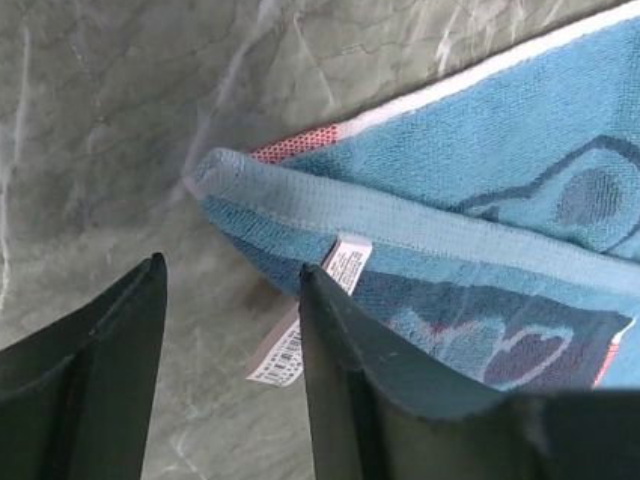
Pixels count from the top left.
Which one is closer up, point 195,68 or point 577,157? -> Point 195,68
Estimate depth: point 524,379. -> 27.9 centimeters
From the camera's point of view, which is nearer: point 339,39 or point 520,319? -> Point 339,39
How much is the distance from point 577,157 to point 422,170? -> 6.9 centimeters
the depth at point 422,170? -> 18.9 centimeters
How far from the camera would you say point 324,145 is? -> 16.7 centimeters
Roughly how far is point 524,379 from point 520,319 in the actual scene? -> 4.3 centimeters
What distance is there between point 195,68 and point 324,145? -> 4.4 centimeters
